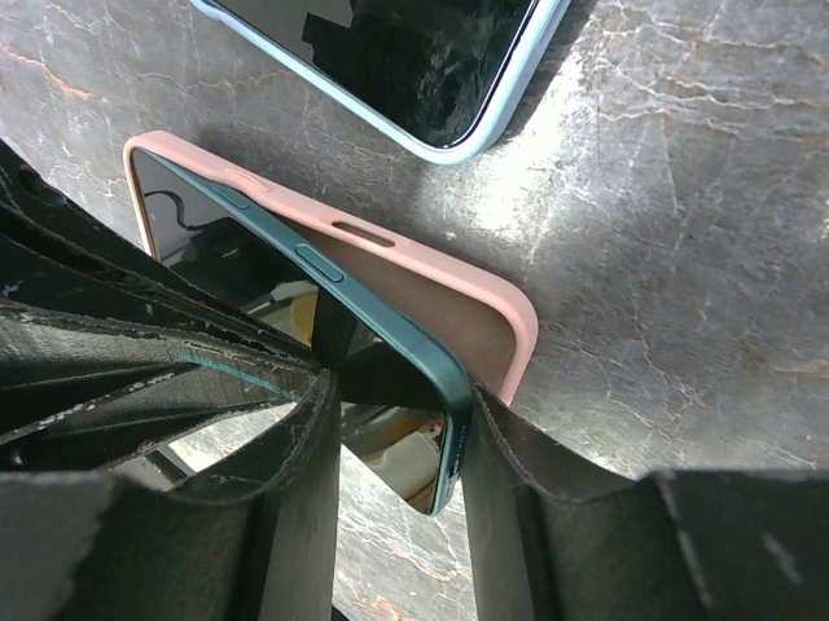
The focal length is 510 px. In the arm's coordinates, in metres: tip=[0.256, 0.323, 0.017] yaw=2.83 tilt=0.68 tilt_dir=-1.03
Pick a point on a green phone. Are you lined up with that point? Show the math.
Green phone: at (376, 329)
Where the gripper would land if it went straight down: (405, 382)
Error right in the picture ≈ 0.002 m
Error up in the picture ≈ 0.025 m
Picture right, in the arm's axes = (cos(yaw), sin(yaw)) = (cos(2.83), sin(2.83)) = (-0.952, 0.307)
Picture up, in the arm's axes = (-sin(yaw), cos(yaw)) = (-0.307, -0.952)
Move = error right × picture right + error up × picture up = 0.002 × (-0.952, 0.307) + 0.025 × (-0.307, -0.952) = (-0.010, -0.023) m
Target = tip + move = (0.256, 0.323) + (-0.010, -0.023) = (0.246, 0.300) m
Length of the move = √((-0.010)² + (-0.023)²) = 0.025 m
Lined up (within 0.02 m)? 0.025 ≥ 0.02, so no
